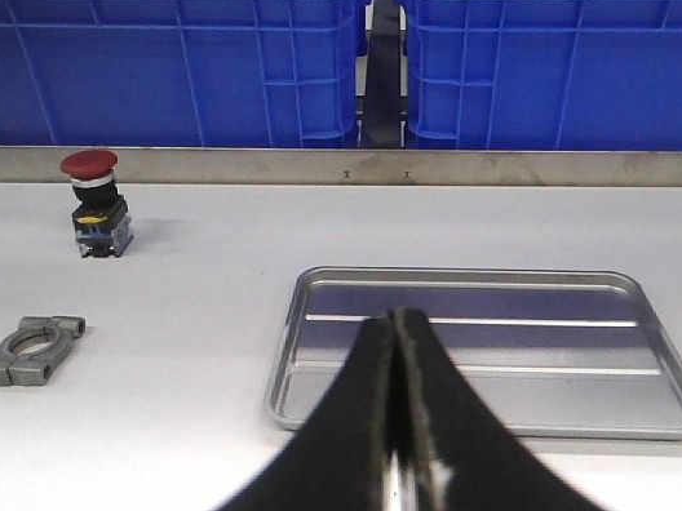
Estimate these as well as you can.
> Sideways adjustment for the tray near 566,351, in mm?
107 millimeters to the right
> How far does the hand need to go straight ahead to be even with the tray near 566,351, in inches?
9.2 inches
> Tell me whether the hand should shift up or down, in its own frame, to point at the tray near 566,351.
down
